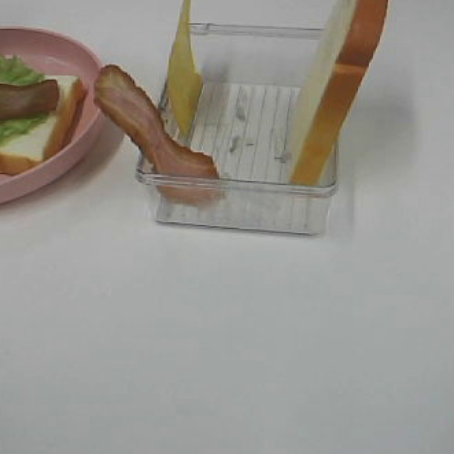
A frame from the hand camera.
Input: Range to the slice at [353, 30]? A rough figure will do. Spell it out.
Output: forty centimetres
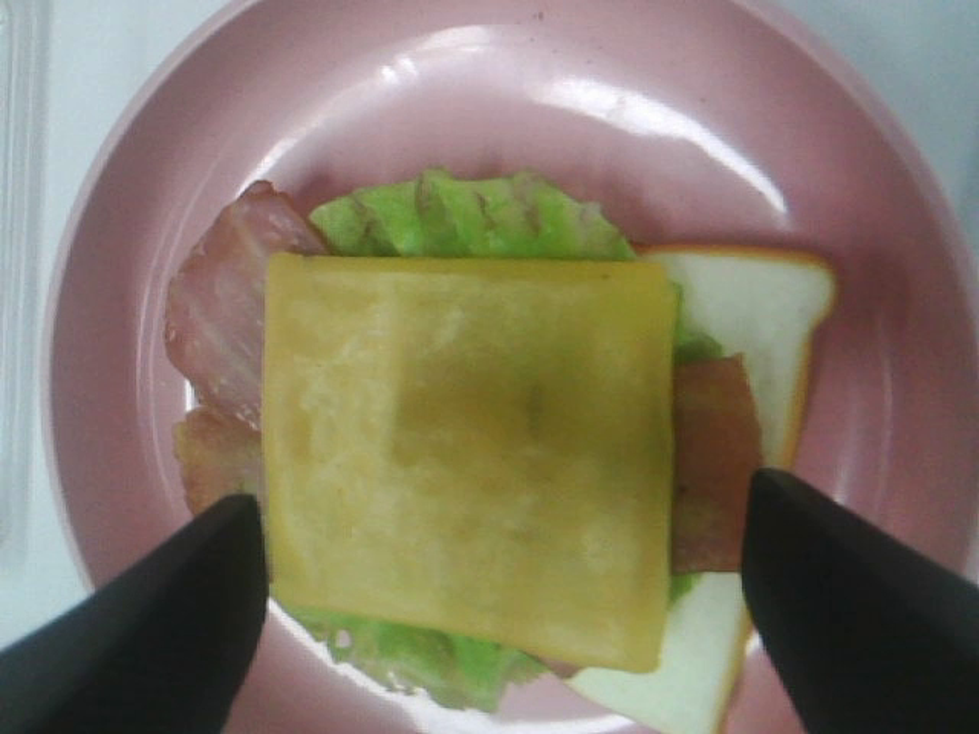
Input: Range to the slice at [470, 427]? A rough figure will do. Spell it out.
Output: fifteen centimetres
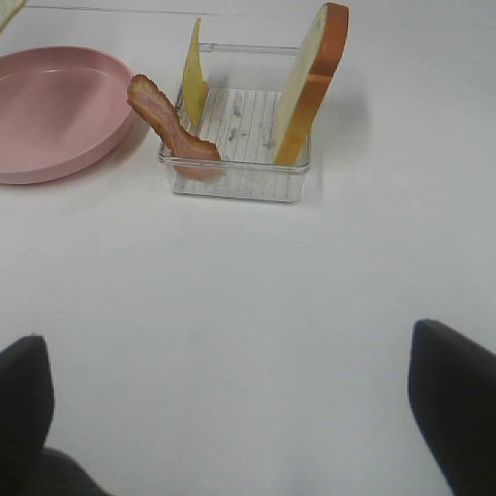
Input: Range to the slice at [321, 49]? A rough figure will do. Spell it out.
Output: forty centimetres
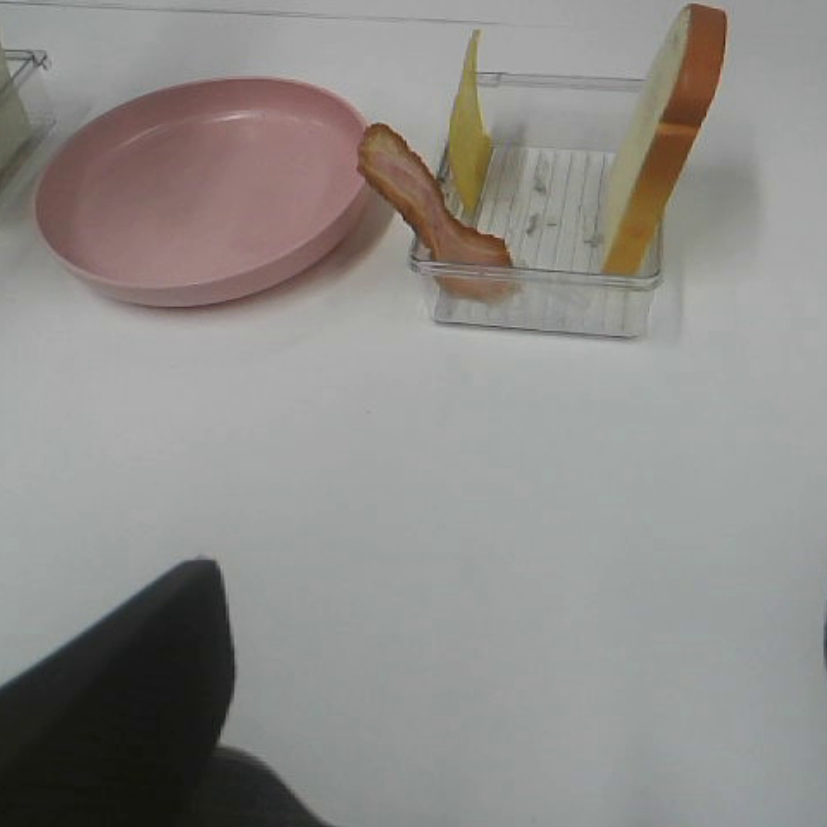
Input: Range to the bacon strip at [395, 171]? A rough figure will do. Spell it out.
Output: forty-four centimetres
